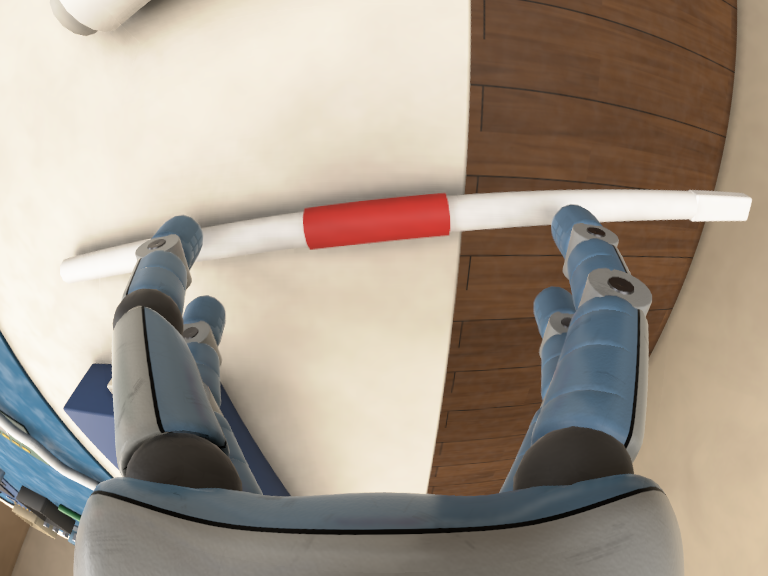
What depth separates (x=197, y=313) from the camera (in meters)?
0.13

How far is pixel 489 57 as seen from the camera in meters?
0.73

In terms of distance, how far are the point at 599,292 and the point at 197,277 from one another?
18.3 cm

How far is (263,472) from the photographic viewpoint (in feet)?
0.86

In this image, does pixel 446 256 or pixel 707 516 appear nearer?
pixel 446 256

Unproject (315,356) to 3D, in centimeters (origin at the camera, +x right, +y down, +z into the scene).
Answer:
(-4.0, 4.0, 20.8)

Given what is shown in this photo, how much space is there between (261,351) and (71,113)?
17.7 centimetres

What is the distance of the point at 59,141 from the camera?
0.422 ft

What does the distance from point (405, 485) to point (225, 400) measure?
0.605ft

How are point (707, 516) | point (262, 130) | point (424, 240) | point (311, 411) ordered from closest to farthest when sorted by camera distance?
point (262, 130), point (424, 240), point (311, 411), point (707, 516)

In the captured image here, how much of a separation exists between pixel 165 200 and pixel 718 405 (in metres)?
1.55

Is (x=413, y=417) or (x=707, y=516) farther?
(x=707, y=516)

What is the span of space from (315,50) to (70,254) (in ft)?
0.62

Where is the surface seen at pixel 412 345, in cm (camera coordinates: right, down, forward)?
(1.6, 3.3, 20.4)

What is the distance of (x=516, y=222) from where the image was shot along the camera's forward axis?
5.76 inches

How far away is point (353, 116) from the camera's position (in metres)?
0.14

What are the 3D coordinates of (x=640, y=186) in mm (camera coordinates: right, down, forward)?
(794, -314, 897)

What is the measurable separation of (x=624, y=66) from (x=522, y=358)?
3.422ft

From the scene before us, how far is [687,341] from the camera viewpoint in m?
1.06

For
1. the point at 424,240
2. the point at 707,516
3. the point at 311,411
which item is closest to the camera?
the point at 424,240

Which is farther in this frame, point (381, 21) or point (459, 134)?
point (459, 134)

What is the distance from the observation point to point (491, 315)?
1.15 metres

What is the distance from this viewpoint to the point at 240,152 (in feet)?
0.47
